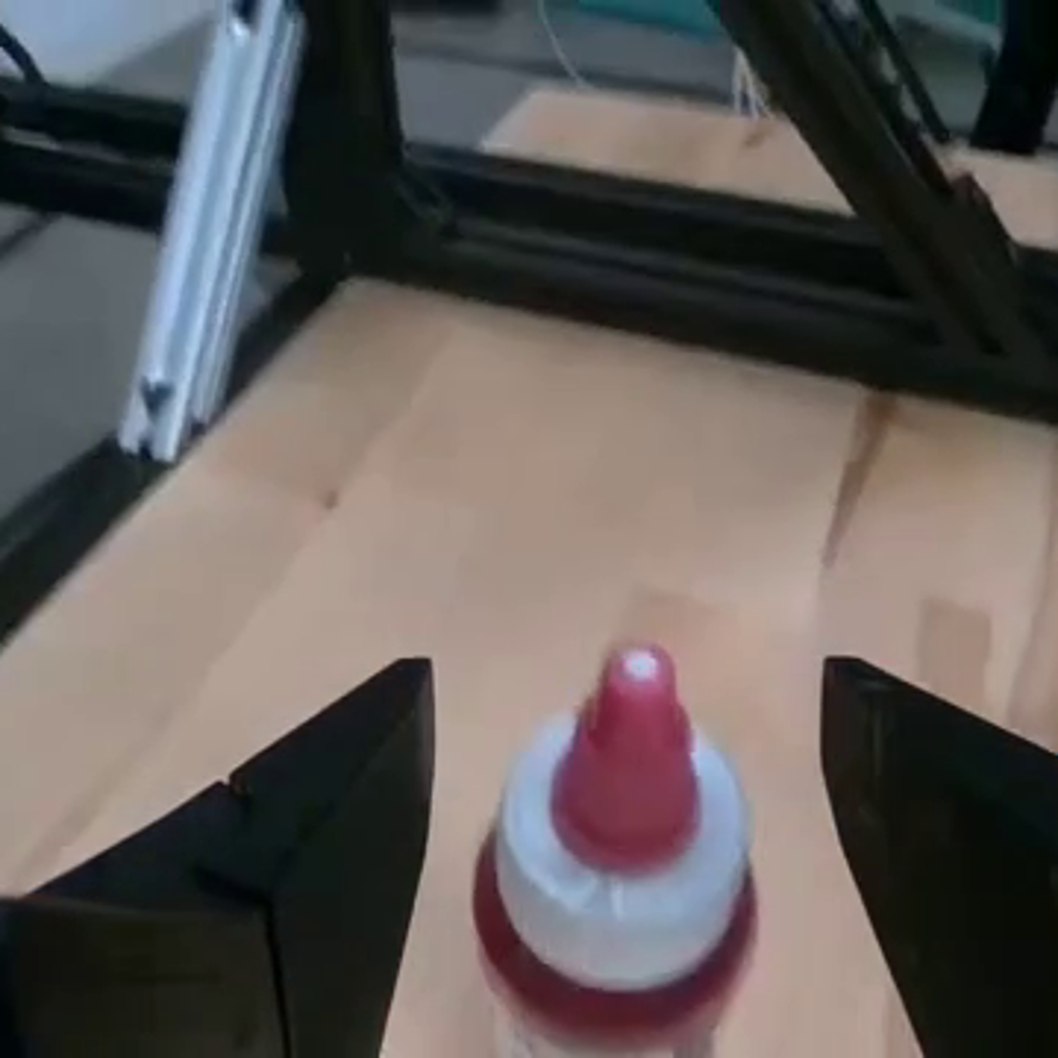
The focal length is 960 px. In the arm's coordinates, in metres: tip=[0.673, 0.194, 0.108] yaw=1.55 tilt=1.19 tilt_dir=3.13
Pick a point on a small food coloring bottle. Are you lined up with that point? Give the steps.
Small food coloring bottle: pixel (615, 853)
Spot straight below the gripper: (610, 1037)
Error right in the picture ≈ -0.004 m
Error up in the picture ≈ -0.020 m (as if seen from straight overhead; perspective puts the point's pixel above the landing spot)
Picture right, in the arm's axes = (cos(yaw), sin(yaw)) = (cos(1.55), sin(1.55)) = (0.021, 1.000)
Picture up, in the arm's axes = (-sin(yaw), cos(yaw)) = (-1.000, 0.021)
Move = error right × picture right + error up × picture up = -0.004 × (0.021, 1.000) + (-0.020) × (-1.000, 0.021) = (0.020, -0.004) m
Goal = tip + move = (0.673, 0.194) + (0.020, -0.004) = (0.693, 0.190) m
Distance to move = √(0.020² + (-0.004)²) = 0.02040 m
Lined up (within 0.02 m)? 0.02040 ≥ 0.02, so no
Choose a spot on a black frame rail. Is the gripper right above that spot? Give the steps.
Black frame rail: pixel (565, 251)
Spot straight below the gripper: (610, 1037)
Error right in the picture ≈ -0.006 m
Error up in the picture ≈ 0.255 m
Picture right, in the arm's axes = (cos(yaw), sin(yaw)) = (cos(1.55), sin(1.55)) = (0.021, 1.000)
Picture up, in the arm's axes = (-sin(yaw), cos(yaw)) = (-1.000, 0.021)
Move = error right × picture right + error up × picture up = -0.006 × (0.021, 1.000) + 0.255 × (-1.000, 0.021) = (-0.255, -0.001) m
Goal = tip + move = (0.673, 0.194) + (-0.255, -0.001) = (0.418, 0.193) m
Distance to move = √((-0.255)² + (-0.001)²) = 0.255 m
Lined up (within 0.02 m)? 0.255 ≥ 0.02, so no
